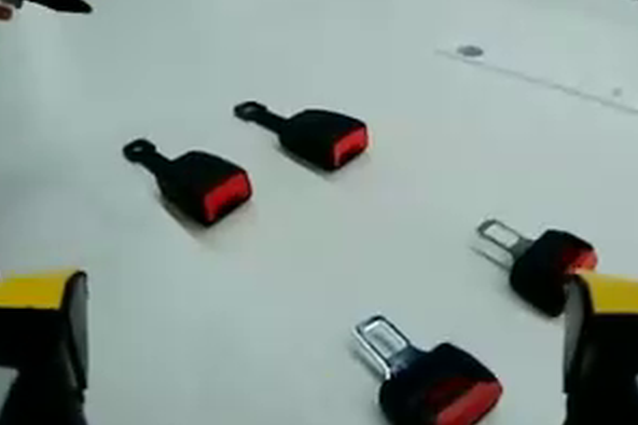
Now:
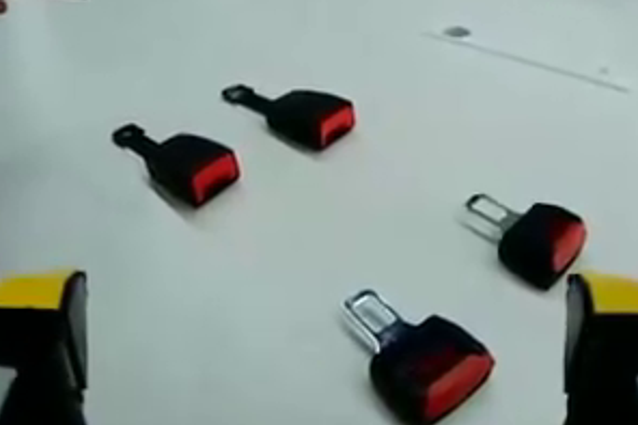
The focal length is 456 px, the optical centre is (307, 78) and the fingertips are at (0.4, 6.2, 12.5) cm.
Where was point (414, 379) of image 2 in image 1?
[424, 407]
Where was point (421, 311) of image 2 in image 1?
[432, 338]
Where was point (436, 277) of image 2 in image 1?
[445, 300]
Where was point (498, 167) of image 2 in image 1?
[510, 187]
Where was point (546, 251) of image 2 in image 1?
[557, 278]
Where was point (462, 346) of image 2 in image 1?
[472, 373]
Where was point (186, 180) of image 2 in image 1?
[197, 198]
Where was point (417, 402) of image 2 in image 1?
out of view
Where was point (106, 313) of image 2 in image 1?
[112, 326]
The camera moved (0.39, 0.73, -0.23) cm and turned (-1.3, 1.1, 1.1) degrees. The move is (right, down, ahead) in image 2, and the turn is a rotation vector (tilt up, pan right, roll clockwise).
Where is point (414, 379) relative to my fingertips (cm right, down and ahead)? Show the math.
Match in image 1: (424, 407)
Lens distortion: too large to triangulate
Depth by eye ≈ 17.0 cm
Right of the camera ≈ 4.8 cm
Down from the camera ≈ 13.7 cm
From the fingertips = (right, down, depth) - fingertips = (4.8, 13.7, 17.0) - (0.4, 6.2, 12.5) = (4.4, 7.5, 4.5) cm
Between the fingers? no
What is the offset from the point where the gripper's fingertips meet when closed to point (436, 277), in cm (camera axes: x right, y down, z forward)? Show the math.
Match in image 1: (445, 300)
Lens distortion: too large to triangulate
Depth by eye ≈ 25.3 cm
Right of the camera ≈ 7.9 cm
Down from the camera ≈ 12.2 cm
From the fingertips = (right, down, depth) - fingertips = (7.9, 12.2, 25.3) - (0.4, 6.2, 12.5) = (7.5, 6.0, 12.8) cm
Between the fingers? no
